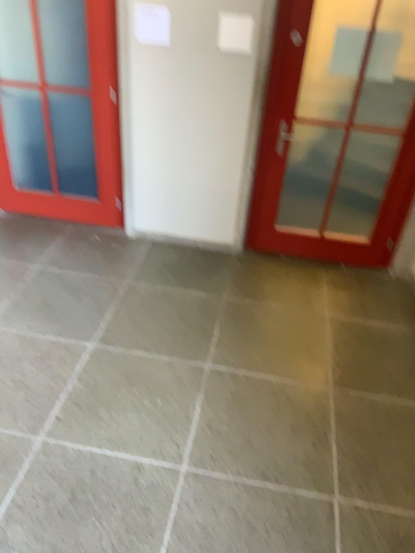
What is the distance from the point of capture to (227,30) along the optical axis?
294 cm

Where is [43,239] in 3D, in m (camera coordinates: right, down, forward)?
(-1.34, -0.25, 3.78)

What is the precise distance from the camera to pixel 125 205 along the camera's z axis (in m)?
3.84

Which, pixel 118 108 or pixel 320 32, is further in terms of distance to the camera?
pixel 118 108

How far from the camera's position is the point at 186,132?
3.38m

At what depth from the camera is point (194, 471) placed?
220 cm

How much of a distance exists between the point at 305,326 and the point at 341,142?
1325 mm

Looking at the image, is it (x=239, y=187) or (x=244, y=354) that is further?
(x=239, y=187)

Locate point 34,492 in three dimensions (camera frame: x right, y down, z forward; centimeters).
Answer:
(-77, 100, 207)

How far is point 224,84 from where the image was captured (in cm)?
315

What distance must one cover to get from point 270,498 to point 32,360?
152 cm

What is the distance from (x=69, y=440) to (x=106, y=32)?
8.60 feet

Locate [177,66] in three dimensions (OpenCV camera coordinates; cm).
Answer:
(-20, -138, 313)

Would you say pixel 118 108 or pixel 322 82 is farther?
pixel 118 108

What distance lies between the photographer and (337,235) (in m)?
3.72

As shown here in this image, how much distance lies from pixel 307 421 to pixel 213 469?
1.93 ft

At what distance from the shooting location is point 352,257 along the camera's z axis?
3.77 metres

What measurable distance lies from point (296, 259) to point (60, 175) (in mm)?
2067

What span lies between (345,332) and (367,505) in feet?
3.88

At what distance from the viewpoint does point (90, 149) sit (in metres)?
3.64

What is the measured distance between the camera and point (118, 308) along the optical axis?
313cm

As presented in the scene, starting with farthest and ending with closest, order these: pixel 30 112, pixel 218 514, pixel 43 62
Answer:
pixel 30 112 > pixel 43 62 > pixel 218 514

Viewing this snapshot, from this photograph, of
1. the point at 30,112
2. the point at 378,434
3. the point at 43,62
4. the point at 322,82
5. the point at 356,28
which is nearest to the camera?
the point at 378,434
